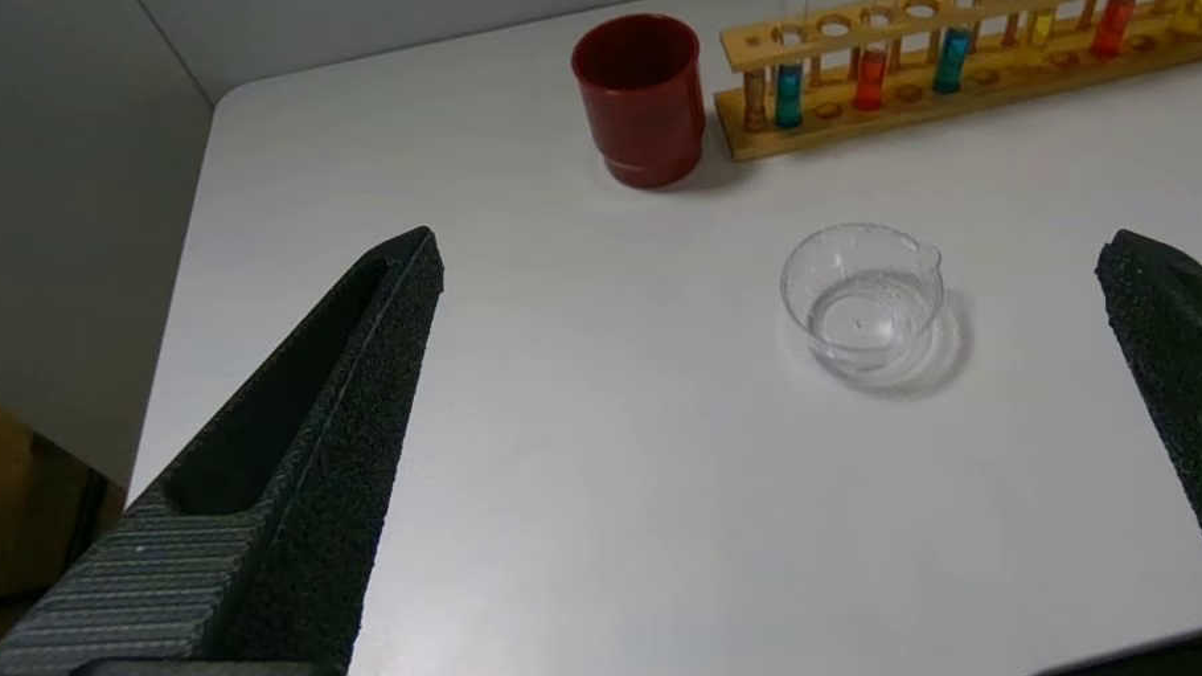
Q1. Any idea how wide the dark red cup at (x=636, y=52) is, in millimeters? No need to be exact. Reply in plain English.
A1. Edge to edge, the dark red cup at (x=636, y=52) spans 74 millimetres.

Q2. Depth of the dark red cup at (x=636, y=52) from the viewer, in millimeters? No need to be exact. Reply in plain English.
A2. From the lens, the dark red cup at (x=636, y=52) is about 572 millimetres away.

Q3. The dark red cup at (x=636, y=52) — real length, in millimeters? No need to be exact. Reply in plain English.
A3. Based on the photo, the length of the dark red cup at (x=636, y=52) is estimated at 112 millimetres.

